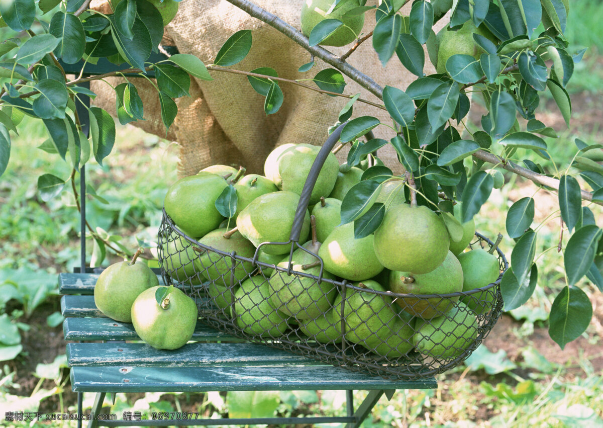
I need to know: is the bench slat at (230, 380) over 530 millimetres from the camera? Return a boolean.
true
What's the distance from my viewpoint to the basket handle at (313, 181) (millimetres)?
approx. 1016 millimetres
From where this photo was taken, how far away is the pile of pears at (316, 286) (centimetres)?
approx. 102.4 centimetres
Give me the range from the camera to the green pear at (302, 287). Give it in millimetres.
approx. 1023 millimetres
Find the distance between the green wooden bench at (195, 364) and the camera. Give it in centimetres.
approx. 106.9 centimetres
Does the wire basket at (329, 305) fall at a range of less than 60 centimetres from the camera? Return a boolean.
false
